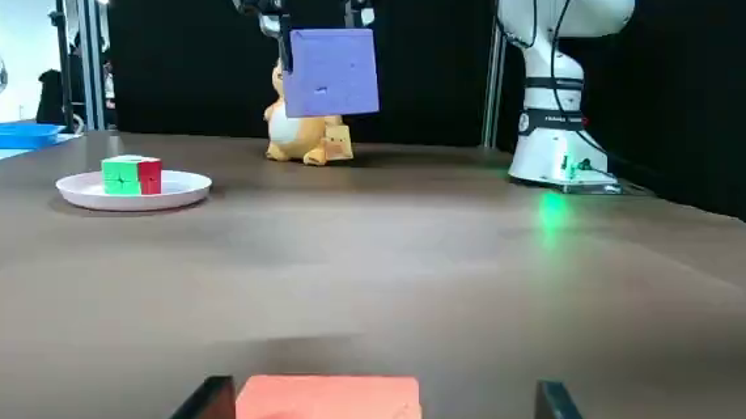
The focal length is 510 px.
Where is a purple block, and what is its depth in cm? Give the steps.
Position in the image: (333, 80)
Edges: (284, 74), (374, 69)
Span in the image = √((374 - 284)² + (74 - 69)²) = 90 px
Physical span ≈ 6.5 cm
Depth = focal length · physical span / span in the image = 510 · 6.5 / 90 = 36.8 cm
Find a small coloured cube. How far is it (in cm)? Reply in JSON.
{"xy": [127, 174], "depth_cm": 63.4}
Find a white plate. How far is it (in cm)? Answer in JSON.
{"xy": [185, 194], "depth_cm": 64.3}
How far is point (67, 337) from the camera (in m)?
0.32
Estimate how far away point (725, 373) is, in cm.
32.6
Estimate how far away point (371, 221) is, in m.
0.64
